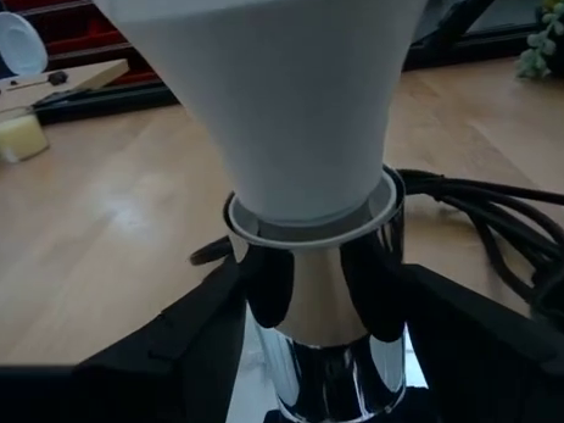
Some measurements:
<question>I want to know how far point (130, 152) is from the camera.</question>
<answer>~378mm</answer>
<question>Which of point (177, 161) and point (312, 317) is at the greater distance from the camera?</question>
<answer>Point (177, 161)</answer>
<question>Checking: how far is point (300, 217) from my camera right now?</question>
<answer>~79mm</answer>
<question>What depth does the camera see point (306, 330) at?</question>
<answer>~91mm</answer>
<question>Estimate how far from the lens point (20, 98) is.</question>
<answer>~691mm</answer>
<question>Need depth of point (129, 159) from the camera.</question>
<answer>~362mm</answer>
